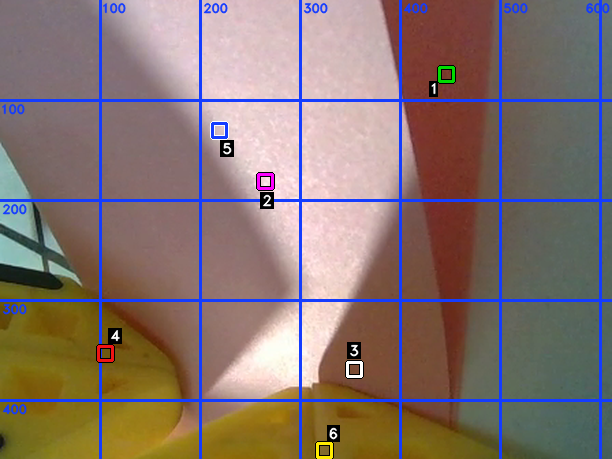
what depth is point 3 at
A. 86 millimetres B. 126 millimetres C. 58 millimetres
A
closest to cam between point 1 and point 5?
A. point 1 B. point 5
A
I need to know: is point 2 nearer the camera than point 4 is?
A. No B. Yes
B
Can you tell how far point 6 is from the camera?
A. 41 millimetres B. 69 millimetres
B
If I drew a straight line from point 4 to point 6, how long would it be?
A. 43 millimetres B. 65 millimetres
B
